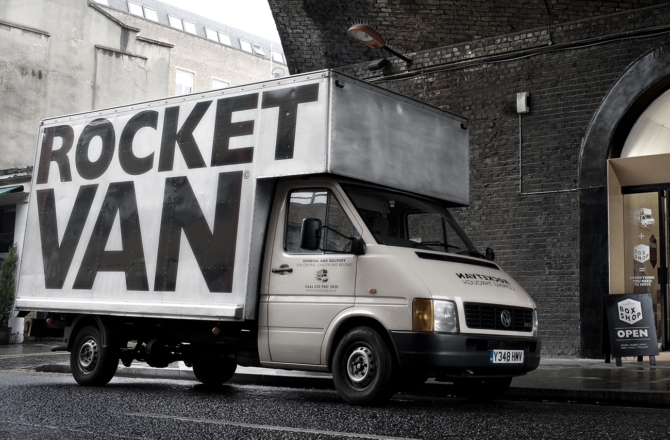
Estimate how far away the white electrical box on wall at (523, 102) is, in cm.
1234.4
